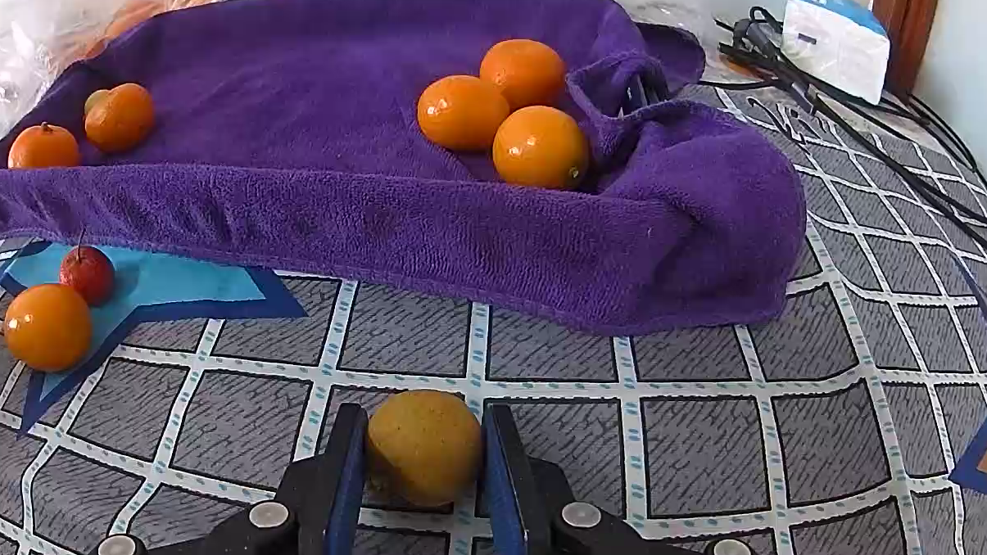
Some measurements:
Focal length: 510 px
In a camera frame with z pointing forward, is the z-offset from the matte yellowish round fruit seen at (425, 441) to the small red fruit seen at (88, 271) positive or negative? positive
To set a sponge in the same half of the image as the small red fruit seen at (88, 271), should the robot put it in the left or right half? left
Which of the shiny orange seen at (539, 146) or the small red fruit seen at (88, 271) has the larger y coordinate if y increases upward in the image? the shiny orange
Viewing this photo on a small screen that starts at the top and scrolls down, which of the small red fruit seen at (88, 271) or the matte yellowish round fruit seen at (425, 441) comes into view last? the matte yellowish round fruit
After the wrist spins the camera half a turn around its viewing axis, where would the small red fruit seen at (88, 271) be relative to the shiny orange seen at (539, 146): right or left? right
